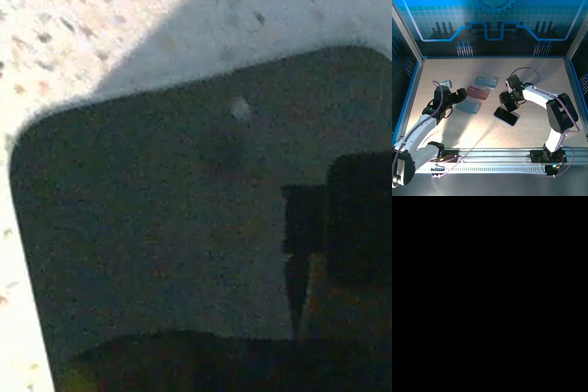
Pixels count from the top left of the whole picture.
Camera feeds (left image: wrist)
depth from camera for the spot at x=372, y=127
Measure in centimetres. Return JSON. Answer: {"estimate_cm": 11.8}
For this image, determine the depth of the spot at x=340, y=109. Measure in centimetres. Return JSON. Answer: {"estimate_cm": 11.9}
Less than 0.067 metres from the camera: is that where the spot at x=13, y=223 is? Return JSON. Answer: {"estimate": false}
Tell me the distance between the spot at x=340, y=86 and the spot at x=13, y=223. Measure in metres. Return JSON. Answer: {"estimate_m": 0.066}
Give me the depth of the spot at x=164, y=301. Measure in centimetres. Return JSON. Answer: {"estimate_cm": 12.5}
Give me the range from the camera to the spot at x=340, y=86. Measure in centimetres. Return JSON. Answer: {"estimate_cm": 11.9}
